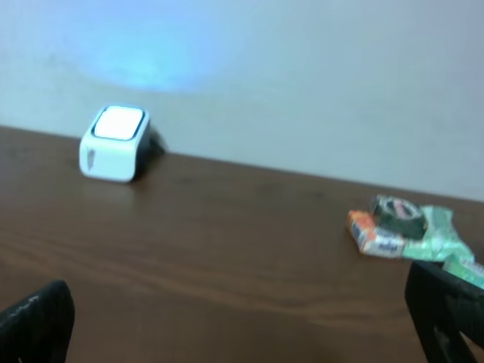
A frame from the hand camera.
**Question:** How far should the end effector advance along its axis to be level with the green packet seen at x=461, y=267?
**Answer:** 224 millimetres.

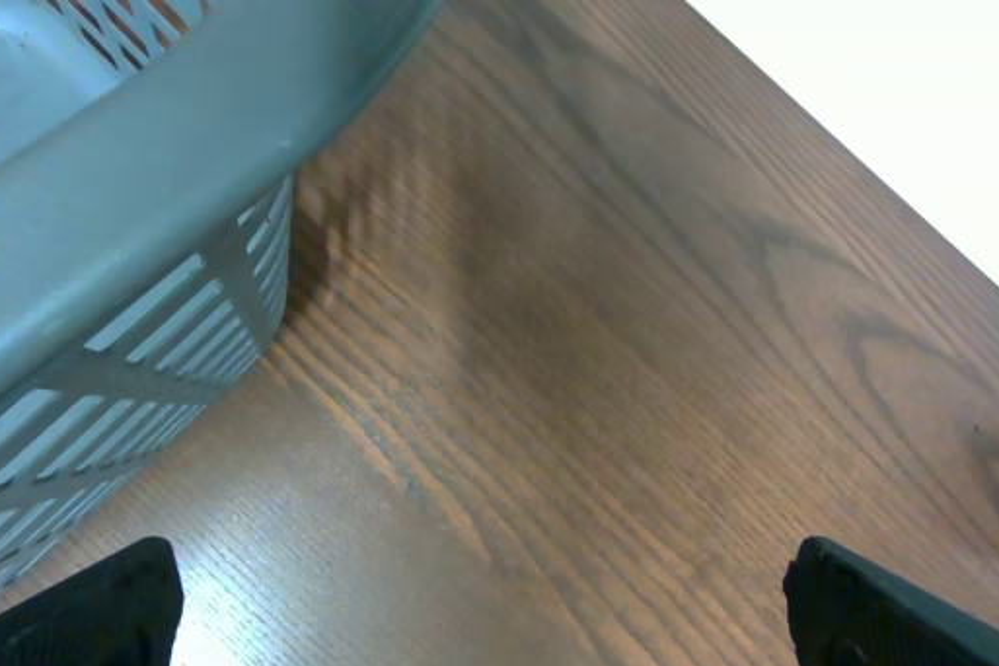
**Question:** How far should the end effector advance along its axis to be level with the grey basket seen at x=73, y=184?
**Answer:** 11 millimetres.

